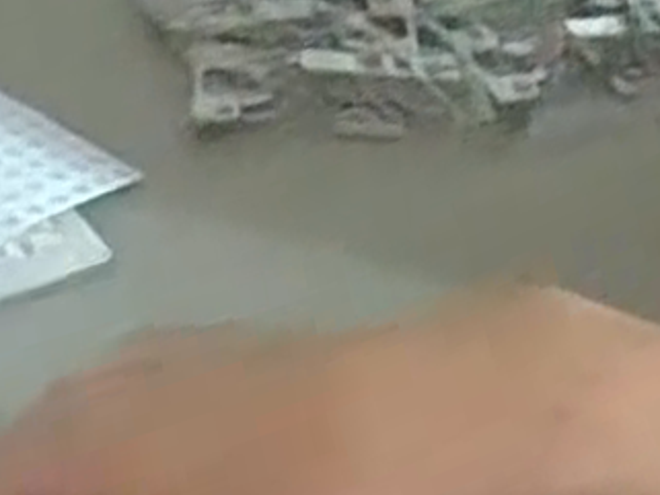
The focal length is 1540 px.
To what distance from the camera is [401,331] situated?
0.317 m

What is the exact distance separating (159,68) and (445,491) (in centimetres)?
38.3

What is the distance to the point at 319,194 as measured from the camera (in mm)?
611

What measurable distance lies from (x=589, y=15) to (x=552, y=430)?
0.410 metres

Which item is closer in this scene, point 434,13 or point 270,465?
point 270,465

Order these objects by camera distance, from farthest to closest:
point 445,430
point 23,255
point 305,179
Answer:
point 305,179, point 23,255, point 445,430

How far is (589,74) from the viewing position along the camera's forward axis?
0.665m

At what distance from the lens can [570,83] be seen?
668mm

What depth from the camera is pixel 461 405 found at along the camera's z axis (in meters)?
0.301

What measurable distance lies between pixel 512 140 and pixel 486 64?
0.120ft

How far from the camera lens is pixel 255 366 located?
0.318m

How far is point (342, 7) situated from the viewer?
68.2 centimetres

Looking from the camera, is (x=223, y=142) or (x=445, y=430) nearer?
(x=445, y=430)

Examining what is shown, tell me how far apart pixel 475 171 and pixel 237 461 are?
332 mm

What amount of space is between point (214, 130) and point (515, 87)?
0.125 metres

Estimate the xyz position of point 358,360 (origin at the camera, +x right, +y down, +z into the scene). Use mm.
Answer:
(6, 22, 309)

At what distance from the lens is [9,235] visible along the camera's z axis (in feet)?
1.793

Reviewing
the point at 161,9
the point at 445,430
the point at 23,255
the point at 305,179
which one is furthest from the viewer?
the point at 161,9

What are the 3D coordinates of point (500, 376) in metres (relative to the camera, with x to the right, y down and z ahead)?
(0.033, 0.025, 0.305)

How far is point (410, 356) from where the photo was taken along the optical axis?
1.012 feet

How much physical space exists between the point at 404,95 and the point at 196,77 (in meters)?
0.086

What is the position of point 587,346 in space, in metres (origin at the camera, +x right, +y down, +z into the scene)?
(0.051, 0.020, 0.313)

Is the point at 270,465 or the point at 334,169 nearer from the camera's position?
the point at 270,465
